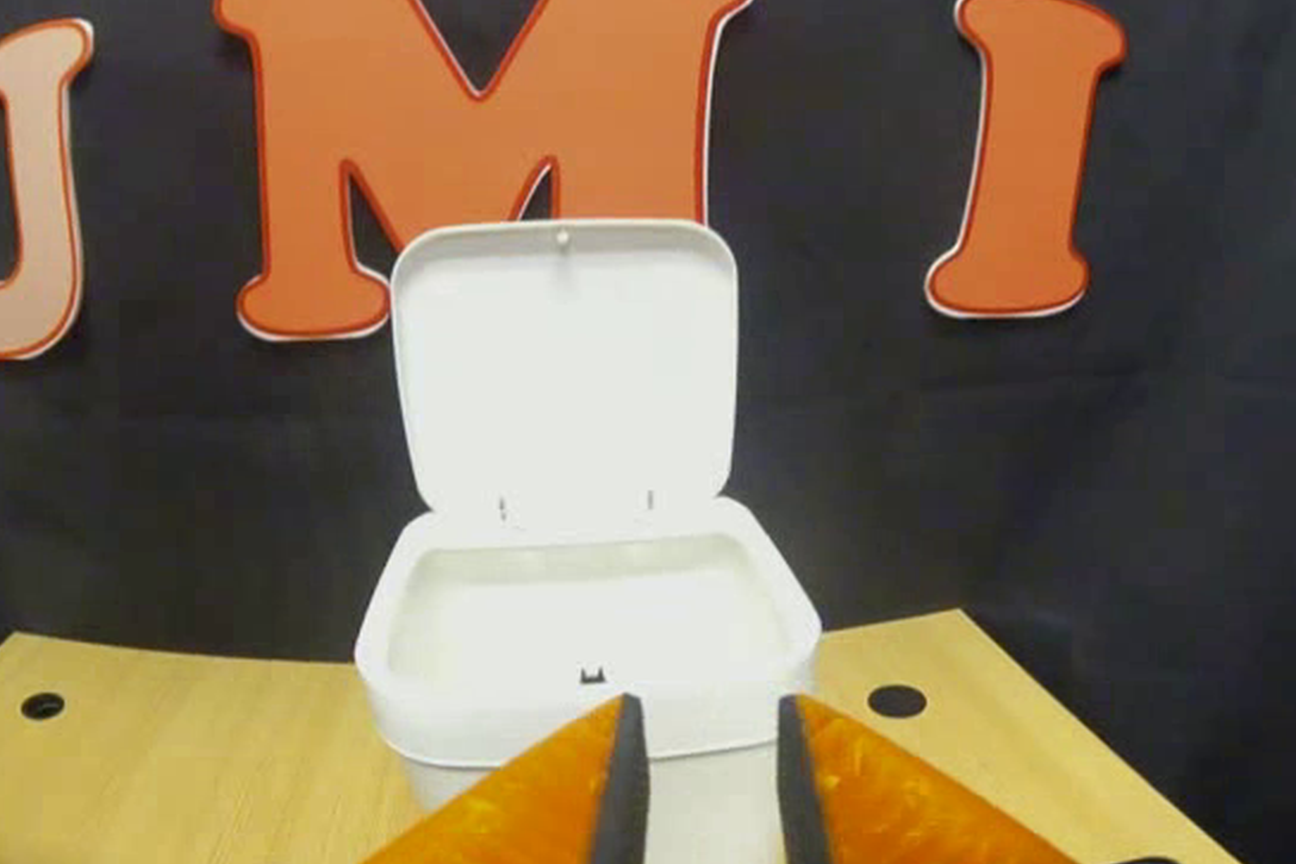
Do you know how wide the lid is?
It measures about 7.4 in.
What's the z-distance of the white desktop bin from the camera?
The white desktop bin sits about 17.2 in away.
